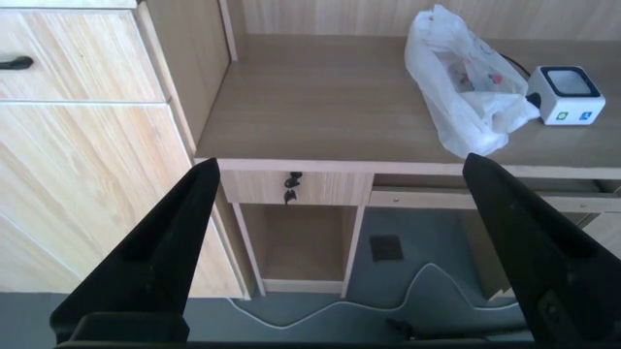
The image puts the spot at x=62, y=132 at a depth of 502 mm.
The front-to-back separation from the spot at x=171, y=114 back to the spot at x=357, y=325 is 560 mm.
The camera is separated from the spot at x=469, y=237 by 1212 mm.
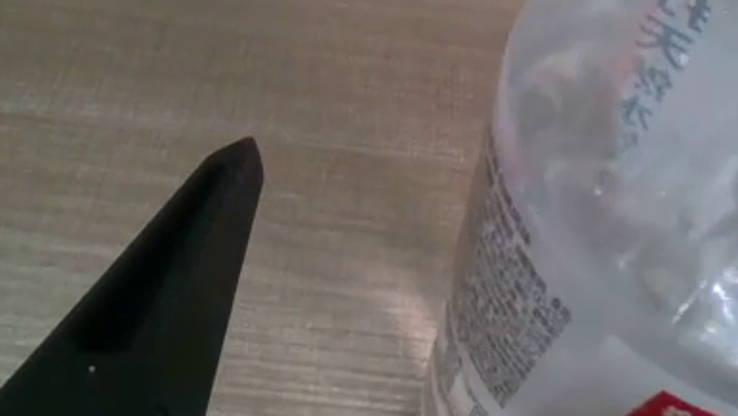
The image puts the spot at x=399, y=331 at a depth of 194 mm.
The front-to-back separation from the spot at x=216, y=199 back to the spot at x=8, y=350 is 83 mm.
The camera is separated from the spot at x=290, y=100 by 234 mm.
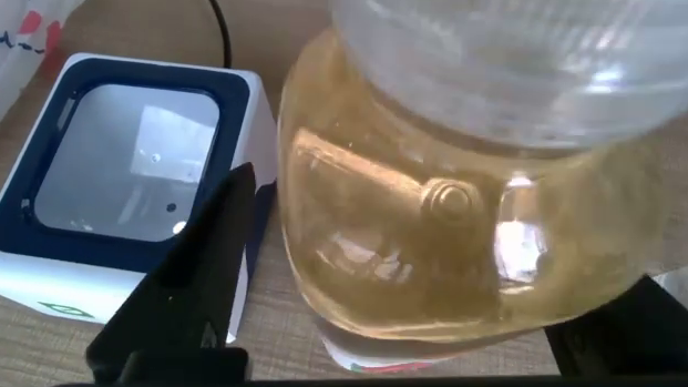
The image puts the spot at x=103, y=87 at a depth of 156 mm.
The front-to-back separation from the spot at x=191, y=164 back to the spot at x=281, y=264 is 43 mm.
The camera is separated from the spot at x=667, y=150 by 221 mm.
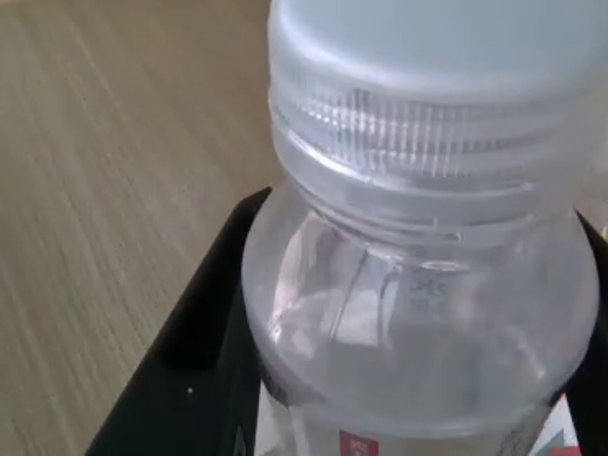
The image puts the spot at x=161, y=99 at a depth of 418 mm.
The front-to-back separation from the spot at x=115, y=340 back to the spot at x=36, y=89 is 143 mm.
The camera is separated from the spot at x=40, y=246 by 325 mm.
